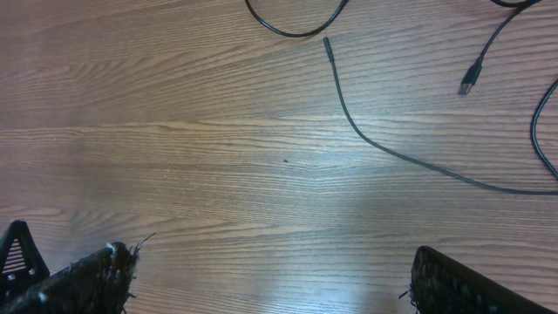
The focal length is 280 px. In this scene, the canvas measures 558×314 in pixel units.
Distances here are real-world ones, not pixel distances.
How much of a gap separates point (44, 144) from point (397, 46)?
68.0 cm

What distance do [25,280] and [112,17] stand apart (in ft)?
1.498

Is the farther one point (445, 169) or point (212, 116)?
point (212, 116)

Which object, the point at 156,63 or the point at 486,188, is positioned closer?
the point at 486,188

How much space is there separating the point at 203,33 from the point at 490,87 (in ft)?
1.417

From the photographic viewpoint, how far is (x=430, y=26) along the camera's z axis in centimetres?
38.1

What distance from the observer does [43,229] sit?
56.6 cm

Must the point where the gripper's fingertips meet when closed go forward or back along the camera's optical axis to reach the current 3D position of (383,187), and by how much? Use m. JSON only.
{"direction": "forward", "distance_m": 0.296}

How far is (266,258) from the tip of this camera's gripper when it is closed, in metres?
0.362

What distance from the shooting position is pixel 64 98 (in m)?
0.560

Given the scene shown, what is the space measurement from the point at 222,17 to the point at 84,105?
0.324 m

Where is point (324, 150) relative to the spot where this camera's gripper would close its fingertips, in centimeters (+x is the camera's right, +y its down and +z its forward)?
(7.1, -4.2, 32.0)

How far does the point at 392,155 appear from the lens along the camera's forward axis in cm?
38.9

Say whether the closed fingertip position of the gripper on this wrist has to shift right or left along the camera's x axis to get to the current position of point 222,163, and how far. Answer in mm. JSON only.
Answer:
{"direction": "left", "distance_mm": 87}

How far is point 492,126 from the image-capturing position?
0.357 metres

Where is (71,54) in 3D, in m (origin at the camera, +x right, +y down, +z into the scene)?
(-0.408, -0.201, 0.559)

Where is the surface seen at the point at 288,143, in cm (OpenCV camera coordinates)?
(1.8, -1.8, 43.0)

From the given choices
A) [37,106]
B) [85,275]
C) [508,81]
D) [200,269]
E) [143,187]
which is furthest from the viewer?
[37,106]

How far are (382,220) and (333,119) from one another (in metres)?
0.156

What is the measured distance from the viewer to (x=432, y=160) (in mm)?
375

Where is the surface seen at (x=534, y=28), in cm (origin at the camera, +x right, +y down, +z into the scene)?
(32.0, -15.7, 34.8)

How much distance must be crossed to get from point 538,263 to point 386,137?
233 millimetres

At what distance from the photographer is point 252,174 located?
0.445 meters

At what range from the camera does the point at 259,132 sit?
1.455 feet

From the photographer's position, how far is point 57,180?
0.559 metres

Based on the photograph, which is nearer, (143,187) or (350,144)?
(350,144)

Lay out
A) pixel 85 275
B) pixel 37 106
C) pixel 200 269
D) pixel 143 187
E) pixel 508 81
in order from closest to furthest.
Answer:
pixel 85 275 → pixel 508 81 → pixel 200 269 → pixel 143 187 → pixel 37 106
